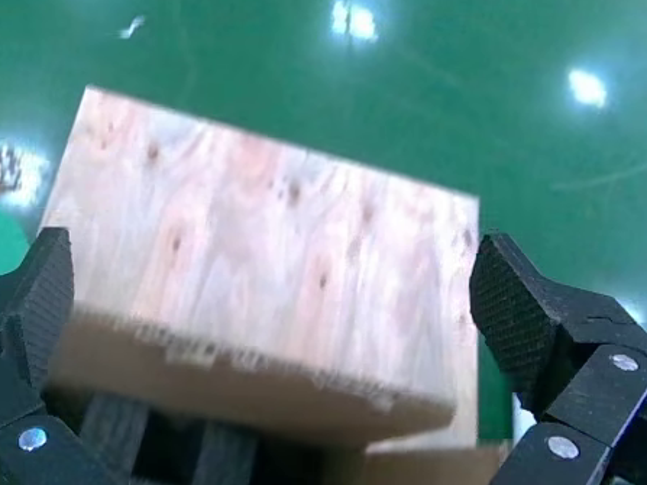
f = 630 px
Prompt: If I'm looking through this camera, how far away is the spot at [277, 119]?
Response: about 57.5 cm

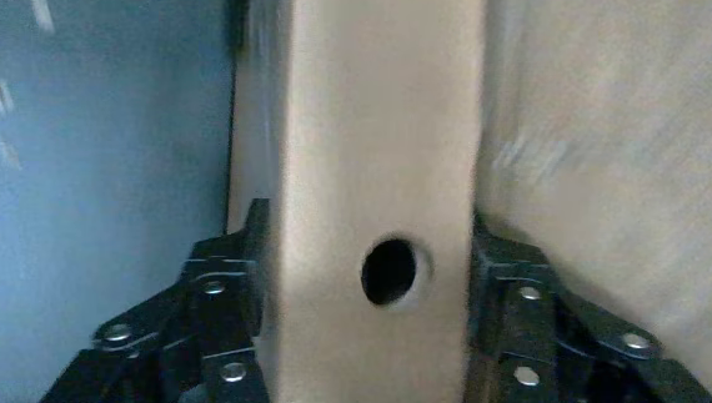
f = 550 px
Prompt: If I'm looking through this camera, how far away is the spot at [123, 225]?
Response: about 21.1 cm

